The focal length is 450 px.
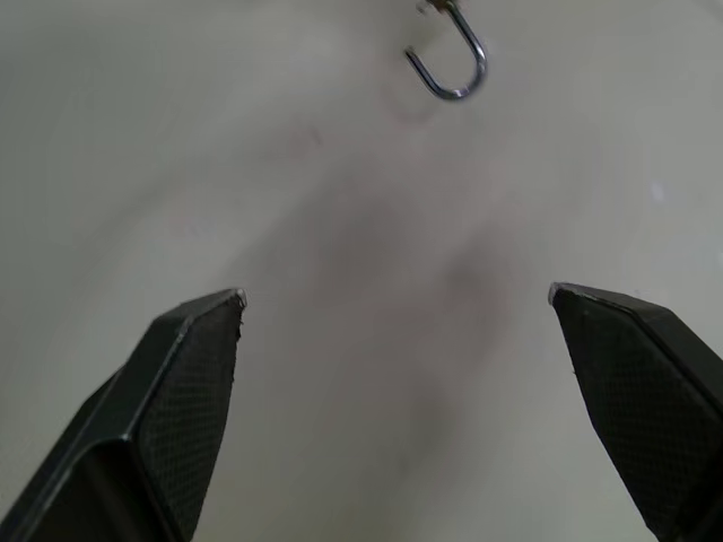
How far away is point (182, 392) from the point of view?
0.067m

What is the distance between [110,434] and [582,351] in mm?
84

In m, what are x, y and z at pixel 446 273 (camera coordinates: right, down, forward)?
(0.031, 0.001, 0.155)

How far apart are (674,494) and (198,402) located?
7.3 centimetres

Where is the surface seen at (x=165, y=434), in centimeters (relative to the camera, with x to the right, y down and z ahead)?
(-2.7, 2.3, 6.2)

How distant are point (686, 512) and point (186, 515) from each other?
72 mm

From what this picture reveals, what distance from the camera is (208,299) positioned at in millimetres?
89

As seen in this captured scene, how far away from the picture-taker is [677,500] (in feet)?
0.207

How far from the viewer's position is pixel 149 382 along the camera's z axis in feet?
0.201

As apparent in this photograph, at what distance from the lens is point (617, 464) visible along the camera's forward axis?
77mm

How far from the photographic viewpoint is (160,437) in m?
0.060

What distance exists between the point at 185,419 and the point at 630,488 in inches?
2.89

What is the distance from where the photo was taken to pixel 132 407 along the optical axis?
2.29 inches

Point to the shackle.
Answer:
[480,58]

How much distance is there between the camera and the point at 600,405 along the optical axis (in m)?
0.083
